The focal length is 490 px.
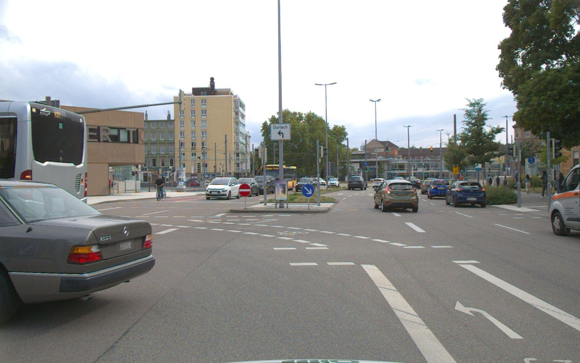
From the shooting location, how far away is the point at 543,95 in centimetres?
3032

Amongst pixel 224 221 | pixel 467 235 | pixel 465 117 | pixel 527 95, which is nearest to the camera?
pixel 467 235

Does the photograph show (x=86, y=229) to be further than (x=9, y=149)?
No

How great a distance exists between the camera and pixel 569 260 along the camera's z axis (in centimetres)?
936

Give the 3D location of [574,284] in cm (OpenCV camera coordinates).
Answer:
(416, 150, 726)

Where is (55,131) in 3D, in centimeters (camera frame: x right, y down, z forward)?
(-612, -114, 1245)

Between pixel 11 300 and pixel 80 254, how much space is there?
83 centimetres

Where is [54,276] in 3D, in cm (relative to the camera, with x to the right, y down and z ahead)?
(-231, 89, 468)

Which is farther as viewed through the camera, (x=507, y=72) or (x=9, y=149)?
(x=507, y=72)

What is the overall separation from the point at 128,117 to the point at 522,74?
3388cm

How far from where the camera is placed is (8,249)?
4751 mm

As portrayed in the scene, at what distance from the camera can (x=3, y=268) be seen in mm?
4843

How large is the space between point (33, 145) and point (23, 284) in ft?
26.6

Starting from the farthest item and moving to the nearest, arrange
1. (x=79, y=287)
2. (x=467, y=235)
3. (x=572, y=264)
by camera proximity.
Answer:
(x=467, y=235) > (x=572, y=264) > (x=79, y=287)

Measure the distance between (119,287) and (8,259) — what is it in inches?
43.3

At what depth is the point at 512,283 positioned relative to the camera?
7215 millimetres

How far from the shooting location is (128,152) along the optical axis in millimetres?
45964

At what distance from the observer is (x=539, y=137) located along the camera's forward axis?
37.7 m

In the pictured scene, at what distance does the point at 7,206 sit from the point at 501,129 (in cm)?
3430

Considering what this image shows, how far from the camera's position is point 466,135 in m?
34.1

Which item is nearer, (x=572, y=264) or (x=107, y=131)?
(x=572, y=264)

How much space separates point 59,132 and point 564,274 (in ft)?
39.0

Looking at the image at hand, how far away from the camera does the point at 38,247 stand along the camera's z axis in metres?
4.69
